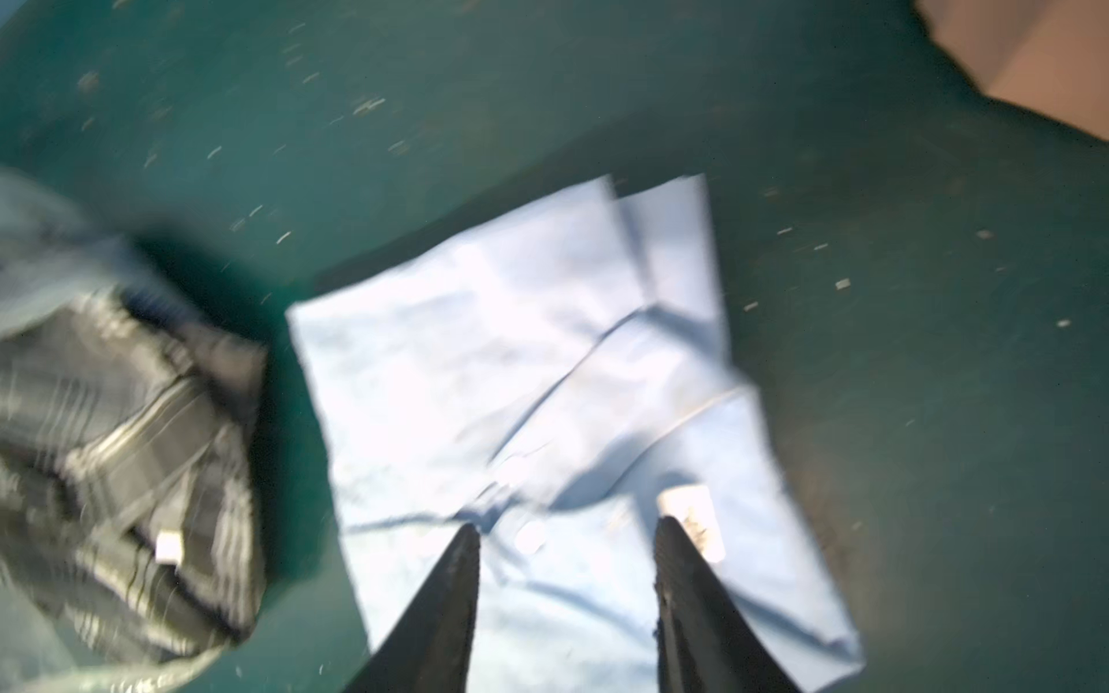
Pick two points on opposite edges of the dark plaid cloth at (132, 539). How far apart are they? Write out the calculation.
Actual size ~ 20.5 cm
Edge pixels: (132, 316), (132, 662)
Apparent size = 662 - 316 = 346 px
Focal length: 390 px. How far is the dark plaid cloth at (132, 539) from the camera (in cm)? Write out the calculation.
Distance from the camera = focal length * actual size / apparent size = 390 * 20.5 / 346 = 23.1 cm
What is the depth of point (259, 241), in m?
0.24
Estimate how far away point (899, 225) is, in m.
0.14
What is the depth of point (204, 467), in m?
0.23
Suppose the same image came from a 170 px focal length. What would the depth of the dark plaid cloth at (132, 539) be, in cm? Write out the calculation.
Distance from the camera = focal length * actual size / apparent size = 170 * 20.5 / 346 = 10.1 cm
